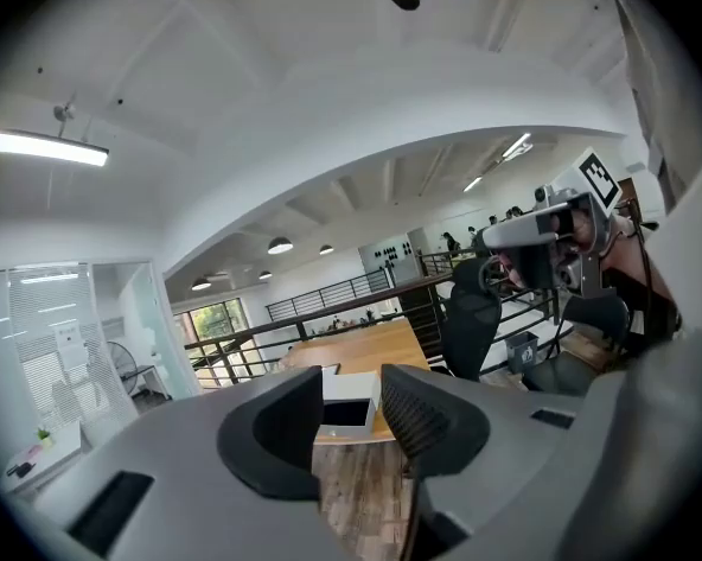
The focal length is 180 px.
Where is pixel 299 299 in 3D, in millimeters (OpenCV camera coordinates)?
(-2297, 850, 7766)

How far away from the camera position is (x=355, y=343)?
3.867ft

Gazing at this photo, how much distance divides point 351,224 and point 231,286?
4857 millimetres

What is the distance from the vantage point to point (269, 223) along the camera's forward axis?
4931mm

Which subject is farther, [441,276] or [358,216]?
[358,216]

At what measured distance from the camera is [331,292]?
7.514 meters

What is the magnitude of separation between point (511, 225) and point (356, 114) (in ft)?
5.943

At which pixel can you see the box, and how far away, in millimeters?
(362, 389), 564 millimeters

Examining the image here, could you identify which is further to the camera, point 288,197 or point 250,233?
point 250,233

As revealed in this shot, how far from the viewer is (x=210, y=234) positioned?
5.414ft

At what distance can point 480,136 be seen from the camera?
1192 millimetres

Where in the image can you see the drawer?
[345, 415]

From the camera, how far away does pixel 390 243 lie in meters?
6.904

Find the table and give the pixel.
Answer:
(356,349)

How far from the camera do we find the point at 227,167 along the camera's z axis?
1.593m

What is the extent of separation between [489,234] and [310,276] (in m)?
7.673

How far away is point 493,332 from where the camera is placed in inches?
24.74

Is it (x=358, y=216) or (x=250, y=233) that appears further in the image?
(x=358, y=216)

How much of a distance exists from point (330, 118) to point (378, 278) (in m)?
6.067

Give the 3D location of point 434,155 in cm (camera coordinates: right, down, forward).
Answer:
(217.5, -325.5, 382.4)
